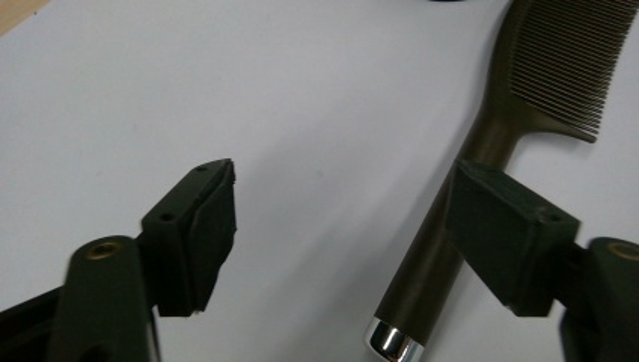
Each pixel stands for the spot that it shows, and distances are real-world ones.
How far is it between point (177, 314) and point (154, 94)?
0.468ft

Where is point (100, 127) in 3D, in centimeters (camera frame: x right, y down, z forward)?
(-11.8, -2.9, 17.5)

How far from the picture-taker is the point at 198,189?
0.08 meters

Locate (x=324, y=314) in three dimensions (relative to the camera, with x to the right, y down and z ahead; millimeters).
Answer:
(2, 52, 127)

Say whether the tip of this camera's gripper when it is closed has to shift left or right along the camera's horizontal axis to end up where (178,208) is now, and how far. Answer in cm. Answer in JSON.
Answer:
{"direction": "left", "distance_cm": 4.2}

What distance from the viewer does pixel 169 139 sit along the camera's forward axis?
0.17 metres

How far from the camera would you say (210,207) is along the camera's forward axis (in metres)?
0.08

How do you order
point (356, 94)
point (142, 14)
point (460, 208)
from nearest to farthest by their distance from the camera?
point (460, 208)
point (356, 94)
point (142, 14)

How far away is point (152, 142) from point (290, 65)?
0.08m

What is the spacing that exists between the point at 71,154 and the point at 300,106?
124mm

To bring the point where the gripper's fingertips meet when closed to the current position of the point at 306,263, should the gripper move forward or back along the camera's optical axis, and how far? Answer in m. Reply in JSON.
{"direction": "forward", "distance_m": 0.024}

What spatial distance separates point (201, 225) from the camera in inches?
2.98

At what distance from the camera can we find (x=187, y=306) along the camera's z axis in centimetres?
7.3

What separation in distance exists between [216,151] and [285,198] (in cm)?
4.4

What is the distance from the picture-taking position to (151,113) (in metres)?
0.17

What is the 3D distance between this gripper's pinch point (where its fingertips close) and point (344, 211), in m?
0.03

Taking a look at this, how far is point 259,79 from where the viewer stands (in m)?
0.17

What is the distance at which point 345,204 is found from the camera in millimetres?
142

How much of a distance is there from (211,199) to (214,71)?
0.392ft

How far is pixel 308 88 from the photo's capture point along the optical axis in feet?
0.54

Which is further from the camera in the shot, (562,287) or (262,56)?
(262,56)

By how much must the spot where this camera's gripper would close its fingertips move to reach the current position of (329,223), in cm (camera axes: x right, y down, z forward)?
(-0.6, 1.6, 2.8)

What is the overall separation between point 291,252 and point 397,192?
52 millimetres

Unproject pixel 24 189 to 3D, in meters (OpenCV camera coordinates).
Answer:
(-0.152, 0.004, 0.168)

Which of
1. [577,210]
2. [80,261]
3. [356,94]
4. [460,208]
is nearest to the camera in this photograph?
[80,261]

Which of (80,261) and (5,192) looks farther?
(5,192)

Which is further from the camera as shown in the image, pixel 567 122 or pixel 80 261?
pixel 567 122
